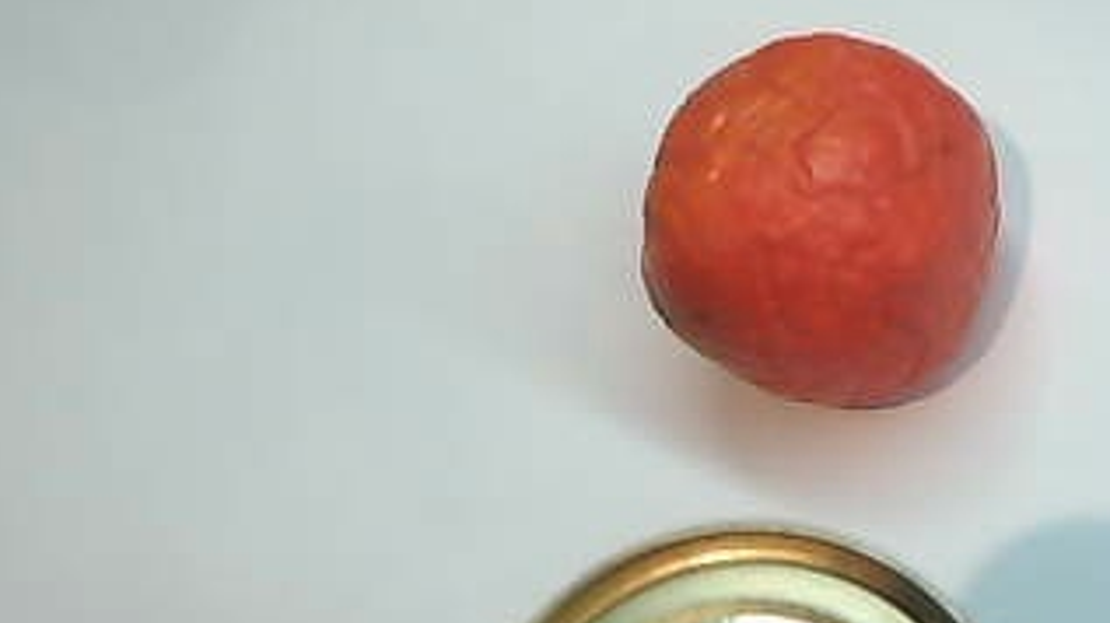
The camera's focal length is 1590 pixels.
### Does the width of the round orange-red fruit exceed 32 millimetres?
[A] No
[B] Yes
[B] Yes

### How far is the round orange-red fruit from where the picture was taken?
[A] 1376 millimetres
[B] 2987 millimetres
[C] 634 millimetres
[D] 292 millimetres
[D] 292 millimetres

